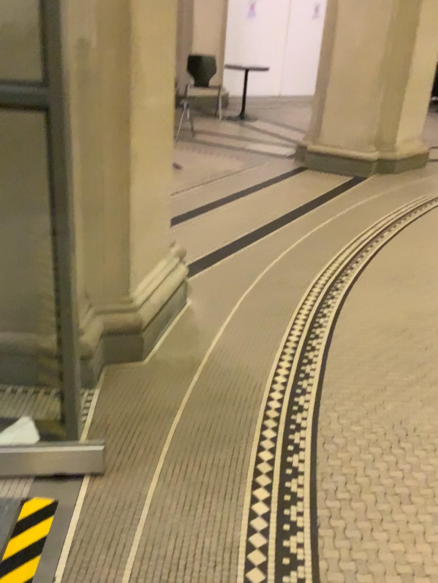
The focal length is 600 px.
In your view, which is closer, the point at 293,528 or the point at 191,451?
the point at 293,528

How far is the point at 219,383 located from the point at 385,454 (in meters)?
0.70

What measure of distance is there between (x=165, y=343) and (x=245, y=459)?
2.74 feet

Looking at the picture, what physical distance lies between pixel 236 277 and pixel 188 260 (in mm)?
354

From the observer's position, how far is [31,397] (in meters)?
2.26

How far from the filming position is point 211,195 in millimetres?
4970

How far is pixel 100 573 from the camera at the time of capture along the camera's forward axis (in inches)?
62.9

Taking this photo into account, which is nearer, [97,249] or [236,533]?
[236,533]

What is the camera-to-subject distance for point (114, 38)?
7.16 feet

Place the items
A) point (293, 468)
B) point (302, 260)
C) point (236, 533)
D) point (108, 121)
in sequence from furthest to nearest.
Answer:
point (302, 260) → point (108, 121) → point (293, 468) → point (236, 533)

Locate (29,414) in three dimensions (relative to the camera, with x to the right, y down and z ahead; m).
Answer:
(-0.69, 0.45, 2.18)

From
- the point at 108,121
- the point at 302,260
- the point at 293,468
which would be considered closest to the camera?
the point at 293,468

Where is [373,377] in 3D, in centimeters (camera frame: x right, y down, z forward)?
(66, 37, 260)

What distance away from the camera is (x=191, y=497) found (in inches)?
74.0

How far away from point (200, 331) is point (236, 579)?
139cm

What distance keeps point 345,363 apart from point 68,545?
4.81ft

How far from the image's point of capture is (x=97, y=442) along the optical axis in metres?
2.06

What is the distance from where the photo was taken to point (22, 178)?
84.9 inches

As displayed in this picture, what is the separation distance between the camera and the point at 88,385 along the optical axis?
2.12 meters

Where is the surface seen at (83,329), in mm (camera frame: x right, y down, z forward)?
(-485, 134, 2147)

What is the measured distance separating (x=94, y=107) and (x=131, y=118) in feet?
0.64

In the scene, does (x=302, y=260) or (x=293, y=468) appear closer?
(x=293, y=468)

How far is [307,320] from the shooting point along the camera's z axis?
10.1 ft
